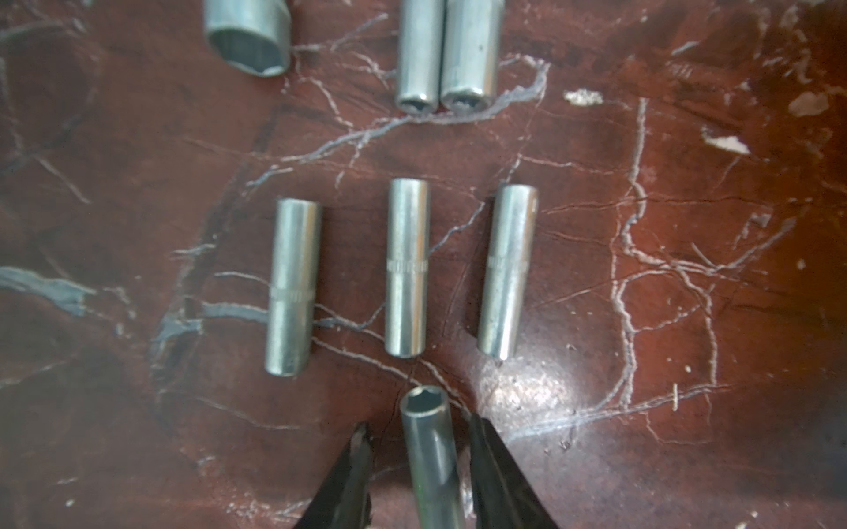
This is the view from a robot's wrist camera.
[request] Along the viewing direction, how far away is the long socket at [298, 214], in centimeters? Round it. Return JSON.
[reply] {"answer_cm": 8}
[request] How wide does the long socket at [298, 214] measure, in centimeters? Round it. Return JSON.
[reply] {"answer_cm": 1}
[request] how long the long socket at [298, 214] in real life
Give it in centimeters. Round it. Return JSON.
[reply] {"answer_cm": 5}
